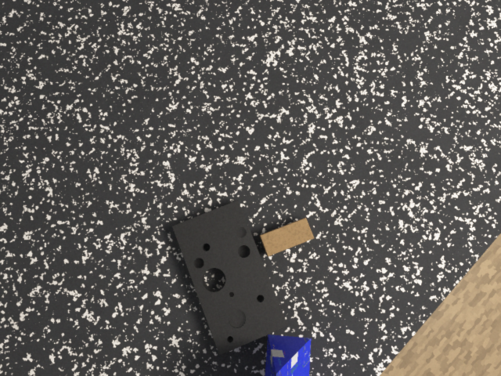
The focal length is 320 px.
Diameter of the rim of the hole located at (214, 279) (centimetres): 3.6
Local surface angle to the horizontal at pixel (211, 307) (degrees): 0
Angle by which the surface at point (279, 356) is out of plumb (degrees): 0
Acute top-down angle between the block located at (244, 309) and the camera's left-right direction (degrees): 68
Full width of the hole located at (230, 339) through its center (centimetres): 0.9
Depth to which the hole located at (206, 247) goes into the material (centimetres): 1.6
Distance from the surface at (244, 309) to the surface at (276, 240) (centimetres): 11.6
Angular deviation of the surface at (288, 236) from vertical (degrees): 90
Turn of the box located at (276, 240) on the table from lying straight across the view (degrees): 21
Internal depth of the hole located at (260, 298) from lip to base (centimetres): 1.4
